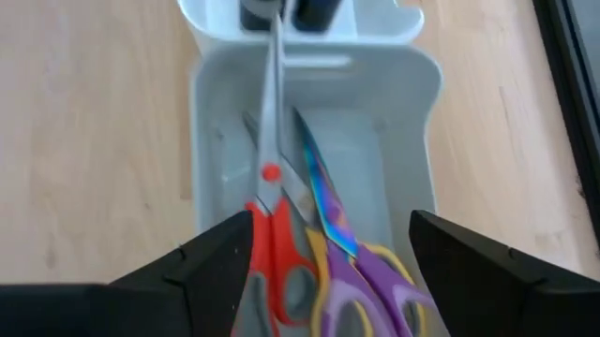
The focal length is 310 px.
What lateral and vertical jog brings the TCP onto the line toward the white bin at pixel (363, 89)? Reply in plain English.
Adjust 1.2 inches right and 1.4 inches up.

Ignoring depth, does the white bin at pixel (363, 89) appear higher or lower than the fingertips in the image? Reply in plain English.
The white bin at pixel (363, 89) is higher in the image.

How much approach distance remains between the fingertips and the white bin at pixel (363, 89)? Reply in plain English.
4.3 inches more.

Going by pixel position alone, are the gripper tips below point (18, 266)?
No.

